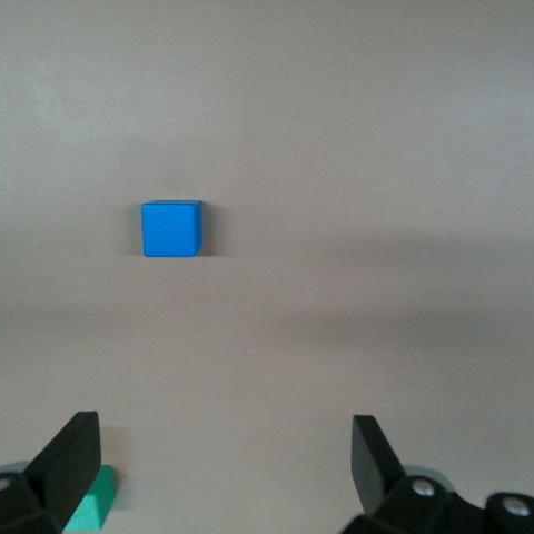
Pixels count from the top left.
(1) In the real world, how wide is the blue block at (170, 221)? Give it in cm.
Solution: 5.4
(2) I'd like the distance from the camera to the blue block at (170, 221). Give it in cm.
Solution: 39.4
